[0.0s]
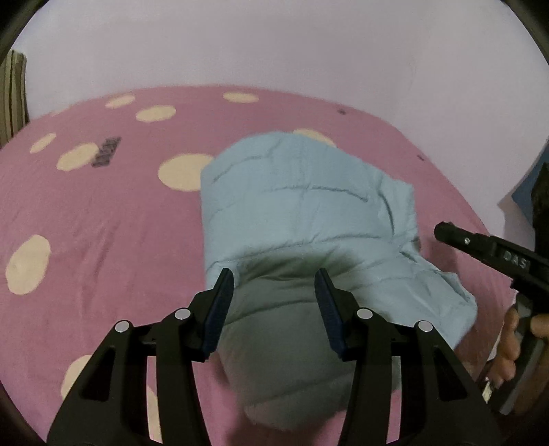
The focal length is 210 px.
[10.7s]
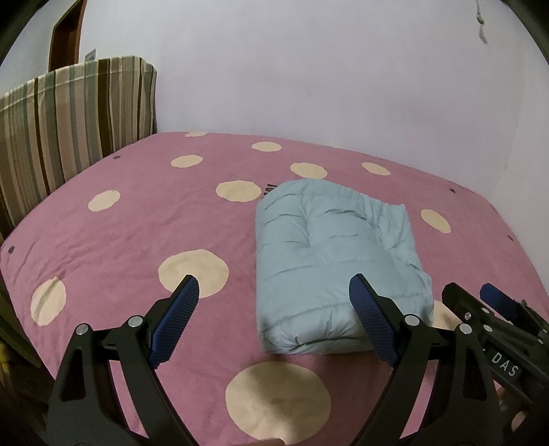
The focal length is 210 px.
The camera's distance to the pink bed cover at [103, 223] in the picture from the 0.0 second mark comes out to 19.8 centimetres.
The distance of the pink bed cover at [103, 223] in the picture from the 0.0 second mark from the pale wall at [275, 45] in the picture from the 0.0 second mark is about 78.6 centimetres.
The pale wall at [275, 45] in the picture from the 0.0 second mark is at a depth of 56.9 centimetres.
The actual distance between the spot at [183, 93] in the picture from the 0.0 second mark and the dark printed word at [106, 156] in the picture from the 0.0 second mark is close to 38.2 centimetres.
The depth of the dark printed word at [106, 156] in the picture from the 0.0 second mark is 27.6 centimetres.
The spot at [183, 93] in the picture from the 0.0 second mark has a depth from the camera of 52.5 centimetres.
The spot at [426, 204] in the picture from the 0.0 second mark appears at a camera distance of 41.1 centimetres.
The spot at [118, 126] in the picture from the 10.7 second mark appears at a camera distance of 68.9 centimetres.
